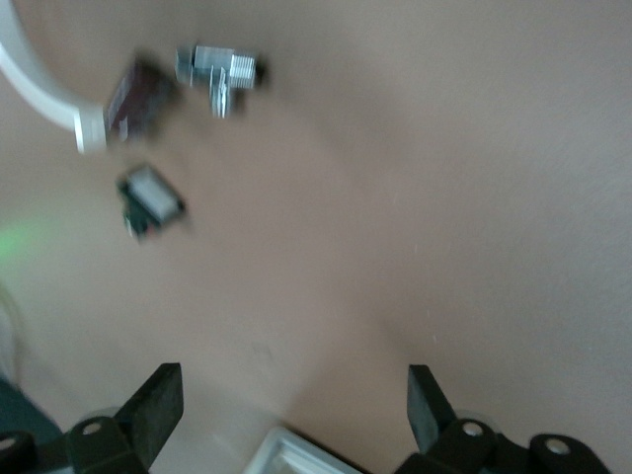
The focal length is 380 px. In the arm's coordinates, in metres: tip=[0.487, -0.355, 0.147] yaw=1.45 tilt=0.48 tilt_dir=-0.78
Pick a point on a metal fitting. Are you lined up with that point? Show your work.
Metal fitting: pixel (219, 71)
Spot straight below the gripper: (365, 237)
Gap right in the image ~ -0.097 m
Gap up in the image ~ 0.118 m
Image right, in the arm's axes = (cos(yaw), sin(yaw)) = (cos(1.45), sin(1.45)) = (0.121, 0.993)
Image up, in the arm's axes = (-sin(yaw), cos(yaw)) = (-0.993, 0.121)
Move = gap right * image right + gap up * image up = -0.097 * (0.121, 0.993) + 0.118 * (-0.993, 0.121) = (-0.129, -0.082) m
Goal = tip + move = (0.487, -0.355) + (-0.129, -0.082) = (0.358, -0.437) m
Length of the move = sqrt((-0.129)**2 + (-0.082)**2) = 0.153 m
Lined up (within 0.02 m)? 0.153 >= 0.02, so no
